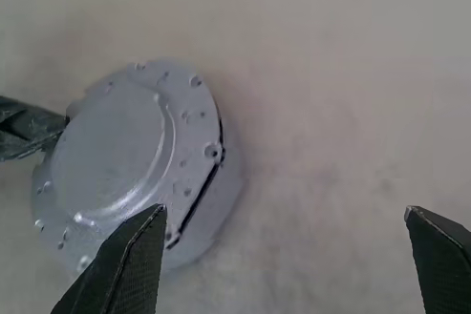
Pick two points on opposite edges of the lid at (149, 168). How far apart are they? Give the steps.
Actual span ≈ 8.8 cm
Endpoints: (44, 238), (222, 121)
Span in the image = √((222 - 44)² + (238 - 121)²) = 213 px
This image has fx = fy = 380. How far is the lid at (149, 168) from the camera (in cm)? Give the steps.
Depth = focal length · actual span / span in the image = 380 · 8.8 / 213 = 15.7 cm
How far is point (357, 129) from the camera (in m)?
0.15
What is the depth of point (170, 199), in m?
0.14
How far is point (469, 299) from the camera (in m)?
0.07
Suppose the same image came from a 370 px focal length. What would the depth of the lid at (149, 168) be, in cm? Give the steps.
Depth = focal length · actual span / span in the image = 370 · 8.8 / 213 = 15.3 cm
